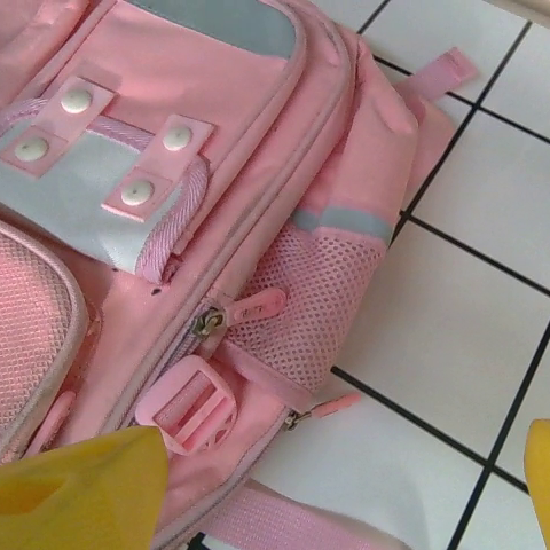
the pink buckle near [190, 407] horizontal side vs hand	left
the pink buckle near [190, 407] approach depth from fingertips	7 centimetres
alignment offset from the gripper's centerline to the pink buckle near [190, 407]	left by 6 centimetres, down by 5 centimetres
